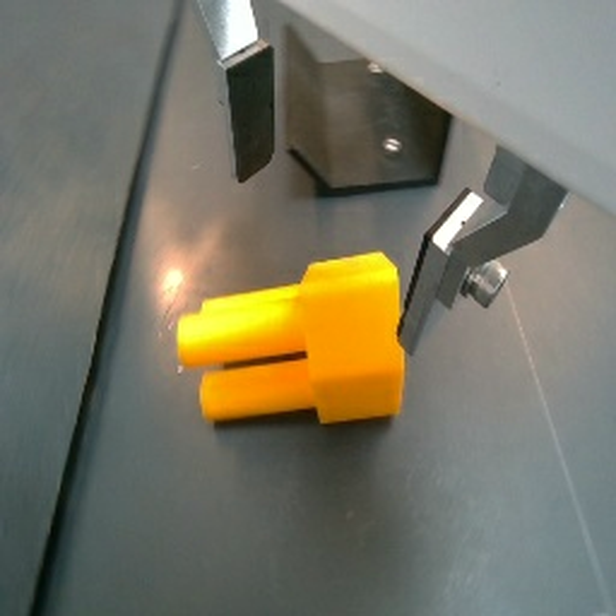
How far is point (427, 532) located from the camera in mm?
174

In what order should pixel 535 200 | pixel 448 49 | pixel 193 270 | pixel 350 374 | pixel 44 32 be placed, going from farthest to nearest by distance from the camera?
pixel 44 32 → pixel 193 270 → pixel 350 374 → pixel 535 200 → pixel 448 49

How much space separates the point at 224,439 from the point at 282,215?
124 mm

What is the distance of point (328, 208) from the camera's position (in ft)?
0.870

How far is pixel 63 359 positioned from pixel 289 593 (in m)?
0.151

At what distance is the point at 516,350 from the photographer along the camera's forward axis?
0.209 meters

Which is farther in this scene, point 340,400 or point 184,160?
point 184,160

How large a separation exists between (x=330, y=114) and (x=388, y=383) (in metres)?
0.194

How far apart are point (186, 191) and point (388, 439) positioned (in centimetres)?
19.8

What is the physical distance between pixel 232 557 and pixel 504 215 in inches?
6.20

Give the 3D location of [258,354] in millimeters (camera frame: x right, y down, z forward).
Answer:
(-19, 15, 173)

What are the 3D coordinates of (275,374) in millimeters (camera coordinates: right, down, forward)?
(-12, 24, 186)

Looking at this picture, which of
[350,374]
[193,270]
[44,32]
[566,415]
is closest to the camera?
[350,374]

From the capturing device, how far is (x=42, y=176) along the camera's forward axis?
0.234 m

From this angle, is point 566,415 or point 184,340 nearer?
point 184,340

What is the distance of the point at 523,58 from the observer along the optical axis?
5.7cm

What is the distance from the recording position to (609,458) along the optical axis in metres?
0.182

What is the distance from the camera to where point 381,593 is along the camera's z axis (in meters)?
0.165

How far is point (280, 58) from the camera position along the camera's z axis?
351mm

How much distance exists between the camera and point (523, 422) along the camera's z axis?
192 mm

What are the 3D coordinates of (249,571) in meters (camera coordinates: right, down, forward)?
(-0.024, 0.090, 0.173)

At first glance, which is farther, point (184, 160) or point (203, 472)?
point (184, 160)

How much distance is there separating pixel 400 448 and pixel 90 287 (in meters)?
0.195
